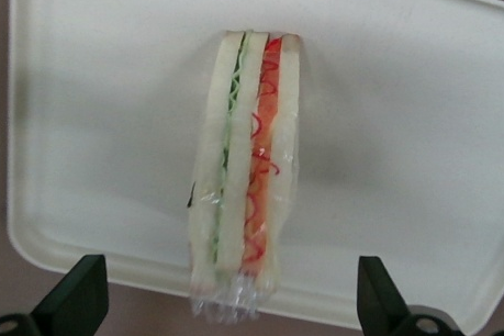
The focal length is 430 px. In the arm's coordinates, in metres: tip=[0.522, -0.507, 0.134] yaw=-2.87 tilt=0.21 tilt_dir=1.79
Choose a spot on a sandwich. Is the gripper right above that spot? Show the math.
Sandwich: pixel (243, 175)
Going straight down, the gripper lands at: (243, 194)
Error right in the picture: about 0.000 m
Error up in the picture: about 0.008 m
Picture right, in the arm's axes = (cos(yaw), sin(yaw)) = (cos(-2.87), sin(-2.87)) = (-0.963, -0.268)
Picture up, in the arm's axes = (-sin(yaw), cos(yaw)) = (0.268, -0.963)
Move = error right * picture right + error up * picture up = 0.000 * (-0.963, -0.268) + 0.008 * (0.268, -0.963) = (0.002, -0.008) m
Goal = tip + move = (0.522, -0.507) + (0.002, -0.008) = (0.524, -0.515) m
Length of the move = sqrt(0.002^2 + (-0.008)^2) = 0.008 m
Lined up (within 0.02 m)? 0.008 < 0.02, so yes
